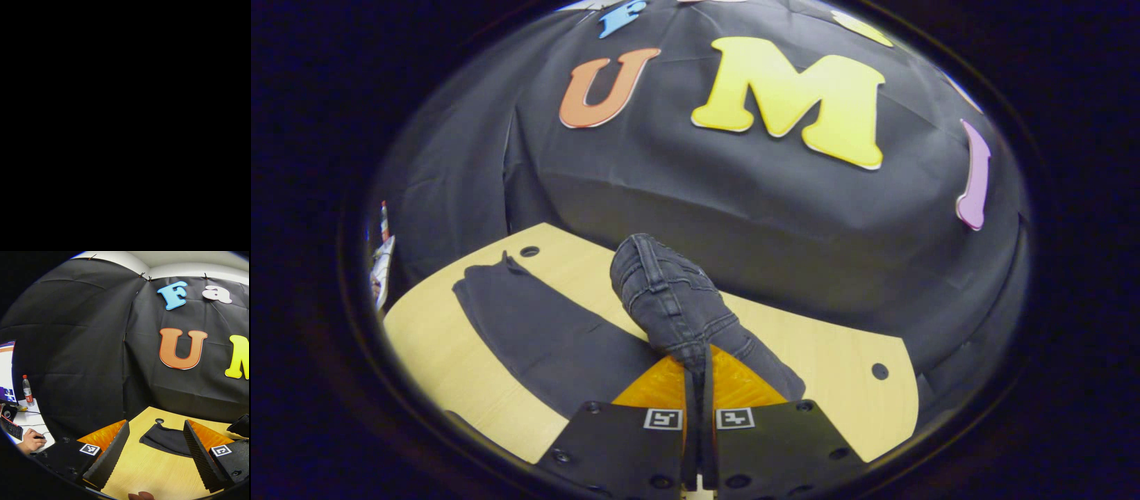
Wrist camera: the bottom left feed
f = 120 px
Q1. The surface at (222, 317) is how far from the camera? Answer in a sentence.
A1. It's 43.5 cm away.

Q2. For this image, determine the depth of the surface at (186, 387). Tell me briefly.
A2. Roughly 62.1 cm.

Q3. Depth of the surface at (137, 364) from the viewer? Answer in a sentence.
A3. It's roughly 84.2 cm from the lens.

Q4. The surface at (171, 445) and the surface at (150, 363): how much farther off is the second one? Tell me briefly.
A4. Just about 38.4 cm.

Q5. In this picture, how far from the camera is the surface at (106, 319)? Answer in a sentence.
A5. The surface at (106, 319) sits about 75.4 cm away.

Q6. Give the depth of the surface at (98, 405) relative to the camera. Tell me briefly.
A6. Roughly 83.1 cm from the viewpoint.

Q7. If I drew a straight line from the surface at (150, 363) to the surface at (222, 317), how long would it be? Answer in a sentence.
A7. That's roughly 63.6 cm.

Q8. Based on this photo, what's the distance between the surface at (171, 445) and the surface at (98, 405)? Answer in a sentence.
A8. It comes to 60.3 cm.

